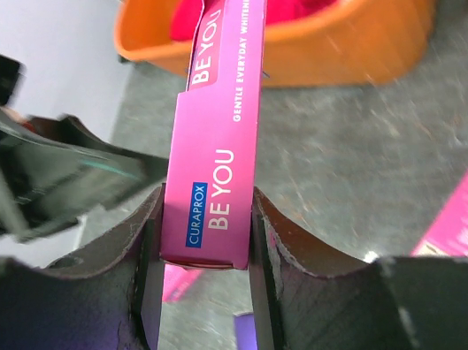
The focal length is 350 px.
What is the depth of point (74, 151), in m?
0.225
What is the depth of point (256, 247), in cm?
10.8
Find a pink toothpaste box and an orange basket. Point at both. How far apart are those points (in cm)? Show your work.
Pink toothpaste box: pixel (210, 182), depth ~ 12.2 cm
Orange basket: pixel (369, 38), depth ~ 29.1 cm
Difference in the image plane ~ 17.0 cm
Depth difference = 29.1 - 12.2 = 16.9 cm
Distance = sqrt(difference in the image plane**2 + depth difference**2) = sqrt(17.0**2 + 16.9**2) = 24.0 cm
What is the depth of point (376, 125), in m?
0.377
